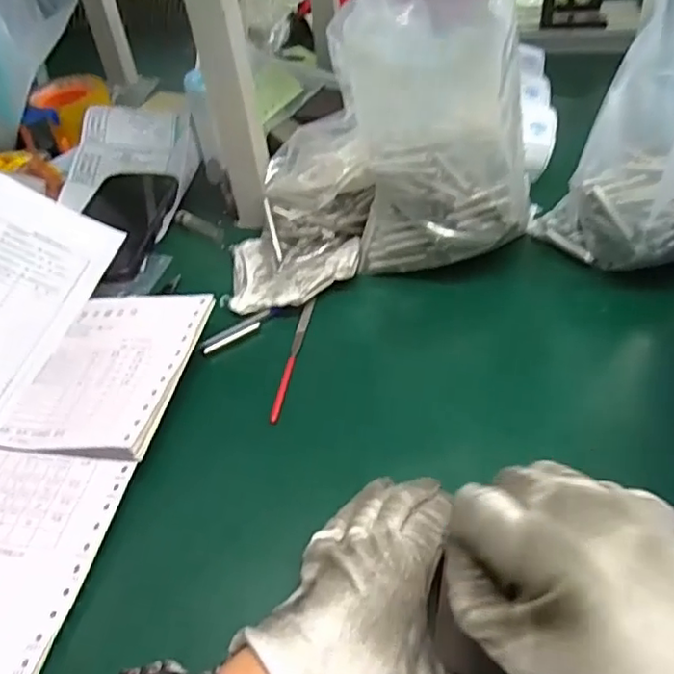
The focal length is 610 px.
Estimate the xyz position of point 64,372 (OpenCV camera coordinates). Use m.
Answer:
(-0.200, 0.026, 0.452)

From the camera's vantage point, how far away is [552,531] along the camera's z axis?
0.215m

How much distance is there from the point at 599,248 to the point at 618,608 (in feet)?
1.119

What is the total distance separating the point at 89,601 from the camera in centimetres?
34.1

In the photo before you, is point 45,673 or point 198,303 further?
point 198,303

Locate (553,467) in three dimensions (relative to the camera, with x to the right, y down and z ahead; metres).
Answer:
(0.089, 0.054, 0.253)

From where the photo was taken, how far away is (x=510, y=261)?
544 millimetres

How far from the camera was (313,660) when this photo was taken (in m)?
0.252

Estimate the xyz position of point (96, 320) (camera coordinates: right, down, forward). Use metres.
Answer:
(-0.190, -0.013, 0.487)

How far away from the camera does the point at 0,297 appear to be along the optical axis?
487 millimetres

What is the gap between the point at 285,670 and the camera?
9.75 inches

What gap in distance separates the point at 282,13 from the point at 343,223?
55.4cm

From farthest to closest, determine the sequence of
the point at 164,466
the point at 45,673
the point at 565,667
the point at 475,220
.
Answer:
the point at 475,220
the point at 164,466
the point at 45,673
the point at 565,667

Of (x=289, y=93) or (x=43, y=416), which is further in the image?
(x=289, y=93)

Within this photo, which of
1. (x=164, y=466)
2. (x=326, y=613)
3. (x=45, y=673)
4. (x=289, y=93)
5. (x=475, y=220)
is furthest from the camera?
(x=289, y=93)

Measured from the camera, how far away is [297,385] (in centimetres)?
49.2

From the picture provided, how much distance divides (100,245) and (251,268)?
0.131 metres

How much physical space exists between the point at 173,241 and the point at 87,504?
28.3 cm

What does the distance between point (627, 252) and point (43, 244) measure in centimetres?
46.7

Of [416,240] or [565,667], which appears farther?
[416,240]

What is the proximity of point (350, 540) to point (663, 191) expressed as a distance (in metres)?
0.316

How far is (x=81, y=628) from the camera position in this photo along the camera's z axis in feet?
1.093

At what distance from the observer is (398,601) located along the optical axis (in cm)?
27.5
